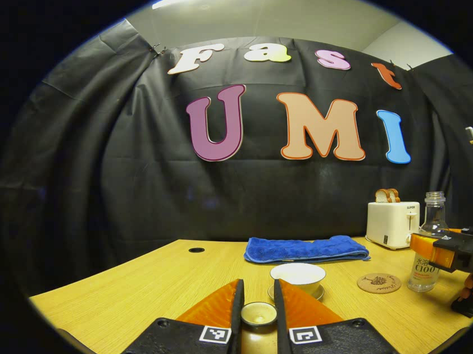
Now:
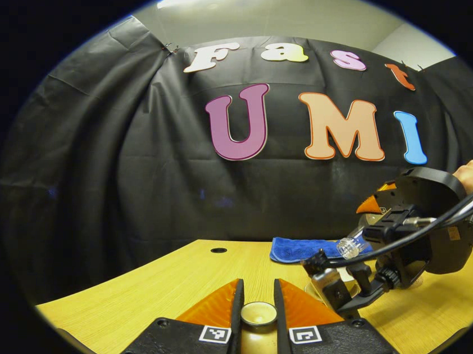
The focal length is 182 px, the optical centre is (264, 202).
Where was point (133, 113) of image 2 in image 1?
[117, 115]
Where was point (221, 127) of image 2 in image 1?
[200, 128]
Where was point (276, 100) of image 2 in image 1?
[255, 100]
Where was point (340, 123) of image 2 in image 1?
[319, 122]
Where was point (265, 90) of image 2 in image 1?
[241, 91]
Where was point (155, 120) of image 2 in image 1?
[138, 122]
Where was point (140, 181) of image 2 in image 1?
[123, 182]
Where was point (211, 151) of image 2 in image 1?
[190, 152]
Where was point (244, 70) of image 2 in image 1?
[225, 71]
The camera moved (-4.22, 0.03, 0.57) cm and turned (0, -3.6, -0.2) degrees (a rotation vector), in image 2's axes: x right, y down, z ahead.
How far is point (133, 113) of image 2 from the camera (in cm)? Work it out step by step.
Same point in image 1: (117, 115)
Lens distortion: too large to triangulate
Depth ≈ 48.7 cm
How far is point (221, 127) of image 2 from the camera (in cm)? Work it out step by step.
Same point in image 1: (200, 128)
Lens distortion: too large to triangulate
Depth ≈ 61.0 cm
